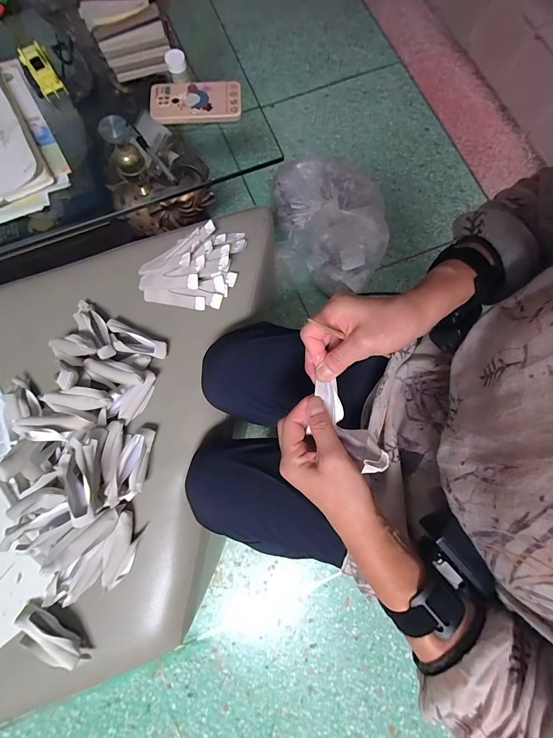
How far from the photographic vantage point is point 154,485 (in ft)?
1.570

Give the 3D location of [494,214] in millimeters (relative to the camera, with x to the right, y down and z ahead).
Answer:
(206, -145, 297)

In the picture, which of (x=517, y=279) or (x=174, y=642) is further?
(x=174, y=642)

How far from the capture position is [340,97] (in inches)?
46.61

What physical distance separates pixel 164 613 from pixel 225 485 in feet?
0.741

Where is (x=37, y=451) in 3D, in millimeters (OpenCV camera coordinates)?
(-327, 113, 430)

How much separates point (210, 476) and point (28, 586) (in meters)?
0.310

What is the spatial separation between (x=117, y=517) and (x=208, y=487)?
0.137 meters

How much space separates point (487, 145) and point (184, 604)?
1.580 metres

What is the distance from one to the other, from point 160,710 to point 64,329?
0.888m

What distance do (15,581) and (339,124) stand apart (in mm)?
1501

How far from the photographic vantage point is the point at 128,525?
1.491ft

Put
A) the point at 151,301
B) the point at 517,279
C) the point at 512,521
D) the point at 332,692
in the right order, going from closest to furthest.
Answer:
the point at 512,521 < the point at 517,279 < the point at 151,301 < the point at 332,692

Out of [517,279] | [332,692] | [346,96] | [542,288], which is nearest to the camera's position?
[542,288]

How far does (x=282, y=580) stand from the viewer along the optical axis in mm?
783

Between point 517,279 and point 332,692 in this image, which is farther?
point 332,692

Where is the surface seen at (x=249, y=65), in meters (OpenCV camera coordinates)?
(-0.106, -1.201, 1.245)

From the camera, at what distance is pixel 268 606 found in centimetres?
76.5

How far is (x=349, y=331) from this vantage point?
0.914 feet

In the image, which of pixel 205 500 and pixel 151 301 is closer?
pixel 205 500

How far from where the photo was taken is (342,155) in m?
1.103

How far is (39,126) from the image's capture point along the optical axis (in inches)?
21.57

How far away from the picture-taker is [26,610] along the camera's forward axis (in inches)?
16.77
